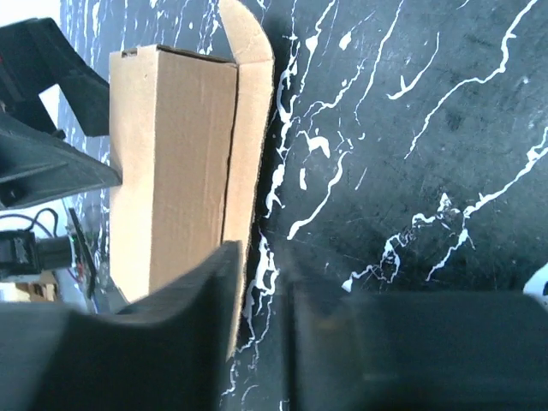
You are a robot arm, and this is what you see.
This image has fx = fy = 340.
1. depth from camera for the spot at pixel column 132, row 201
[cm] Tell me briefly.
It's about 23.0 centimeters away.
2. Is the separation between the spot at pixel column 372, row 268 and the camera under 11 centimeters? Return a boolean.
false
3. At what distance from the camera does the spot at pixel column 214, row 98 appear? [cm] Tell me briefly.
It's 20.0 centimeters away.
4. Depth-wise, how much farther is the spot at pixel column 266, row 164 than the spot at pixel column 445, row 201? [cm] Tell me briefly.
About 7.6 centimeters.
5. In this picture, how far from the camera is the spot at pixel column 167, row 232? [cm] Tell me briefly.
Maybe 21.1 centimeters.
